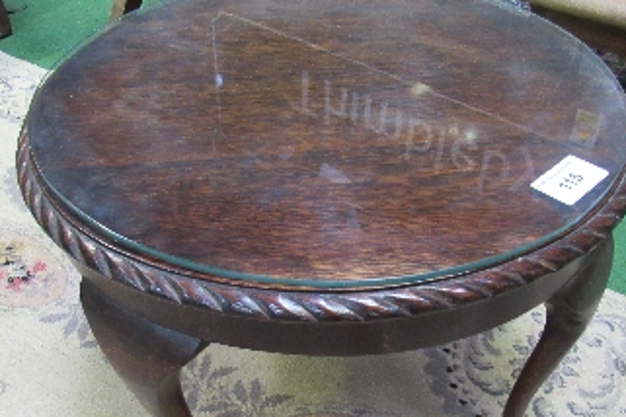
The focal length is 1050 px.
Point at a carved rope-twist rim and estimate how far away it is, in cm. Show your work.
Pixel: (316, 301)
Opposite edges: (36, 219), (591, 248)
Span in pixels = √((591 − 36)² + (248 − 219)²) = 556 px
Physical span ≈ 48.5 cm
Distance from the camera = focal length × physical span / span in pixels = 1050 × 48.5 / 556 = 91.6 cm
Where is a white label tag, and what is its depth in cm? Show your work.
Pixel: (570, 180)
Opposite edges: (533, 188), (605, 170)
Span in pixels = √((605 − 533)² + (188 − 170)²) = 74 px
Physical span ≈ 7.1 cm
Distance from the camera = focal length × physical span / span in pixels = 1050 × 7.1 / 74 = 100.7 cm
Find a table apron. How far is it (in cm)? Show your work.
Pixel: (338, 330)
Opposite edges: (100, 291), (576, 271)
Span in pixels = √((576 − 100)² + (291 − 271)²) = 476 px
Physical span ≈ 43.2 cm
Distance from the camera = focal length × physical span / span in pixels = 1050 × 43.2 / 476 = 95.3 cm
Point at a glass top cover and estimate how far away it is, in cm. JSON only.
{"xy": [330, 135], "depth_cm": 106.0}
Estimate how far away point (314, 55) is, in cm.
119.1
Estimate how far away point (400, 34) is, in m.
1.231
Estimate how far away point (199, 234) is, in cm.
93.9
